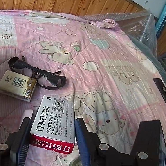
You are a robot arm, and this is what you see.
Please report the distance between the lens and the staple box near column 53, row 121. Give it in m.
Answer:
0.112 metres
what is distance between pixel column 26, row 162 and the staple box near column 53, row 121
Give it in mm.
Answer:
149 millimetres
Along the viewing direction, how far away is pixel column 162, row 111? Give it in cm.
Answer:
48.4 centimetres
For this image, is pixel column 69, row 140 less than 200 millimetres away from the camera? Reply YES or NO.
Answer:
YES
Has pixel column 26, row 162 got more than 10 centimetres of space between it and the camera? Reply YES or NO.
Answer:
YES
